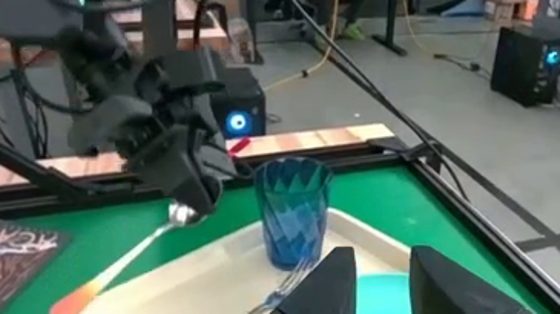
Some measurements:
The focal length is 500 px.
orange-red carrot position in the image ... Not found
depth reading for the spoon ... 62 centimetres
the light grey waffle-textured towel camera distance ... No light grey waffle-textured towel visible
